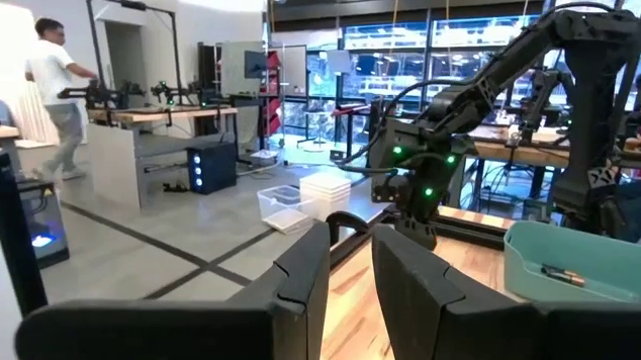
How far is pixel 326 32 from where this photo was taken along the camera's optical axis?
5.000 meters

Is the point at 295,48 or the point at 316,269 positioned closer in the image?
the point at 316,269

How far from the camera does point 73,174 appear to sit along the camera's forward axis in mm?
3778

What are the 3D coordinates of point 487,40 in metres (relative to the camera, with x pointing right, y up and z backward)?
(2.100, 1.746, -4.073)

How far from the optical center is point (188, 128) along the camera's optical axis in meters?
3.762

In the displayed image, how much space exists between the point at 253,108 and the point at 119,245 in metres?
2.645

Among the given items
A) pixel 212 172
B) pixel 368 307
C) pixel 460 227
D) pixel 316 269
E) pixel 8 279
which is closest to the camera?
pixel 316 269

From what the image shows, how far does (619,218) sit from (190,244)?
7.866 ft

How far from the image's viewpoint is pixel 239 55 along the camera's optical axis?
12.611ft

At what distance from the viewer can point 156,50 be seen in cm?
383.0

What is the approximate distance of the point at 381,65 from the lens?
4.709 metres

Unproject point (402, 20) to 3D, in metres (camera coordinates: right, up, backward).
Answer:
(1.131, 2.188, -4.482)

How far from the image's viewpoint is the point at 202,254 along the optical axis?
2.267m

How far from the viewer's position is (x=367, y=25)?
471.1 centimetres

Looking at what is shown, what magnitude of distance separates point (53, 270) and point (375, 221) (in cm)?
227.8

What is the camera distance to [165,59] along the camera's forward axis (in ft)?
12.692

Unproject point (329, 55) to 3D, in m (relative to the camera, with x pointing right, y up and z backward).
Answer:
(0.128, 1.883, -4.944)

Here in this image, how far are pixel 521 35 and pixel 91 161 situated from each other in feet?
12.235

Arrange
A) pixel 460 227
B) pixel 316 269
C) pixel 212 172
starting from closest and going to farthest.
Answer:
pixel 316 269
pixel 460 227
pixel 212 172

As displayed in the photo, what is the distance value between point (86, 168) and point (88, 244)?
196.8 cm

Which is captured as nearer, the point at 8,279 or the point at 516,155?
the point at 8,279

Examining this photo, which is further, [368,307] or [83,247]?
[83,247]

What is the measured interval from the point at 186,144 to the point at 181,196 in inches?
21.43
